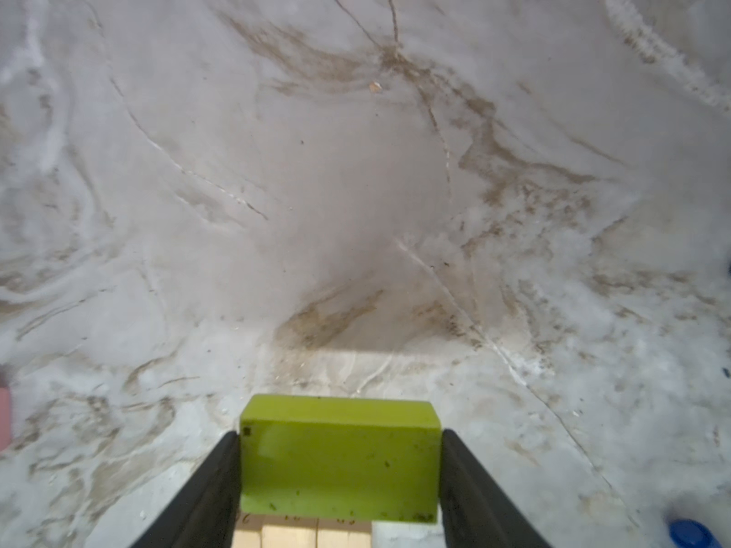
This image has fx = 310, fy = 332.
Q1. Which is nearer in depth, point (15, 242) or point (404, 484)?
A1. Point (404, 484).

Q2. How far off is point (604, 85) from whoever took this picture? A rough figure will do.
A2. About 6 inches.

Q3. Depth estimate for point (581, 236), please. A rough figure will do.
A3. About 6 inches.

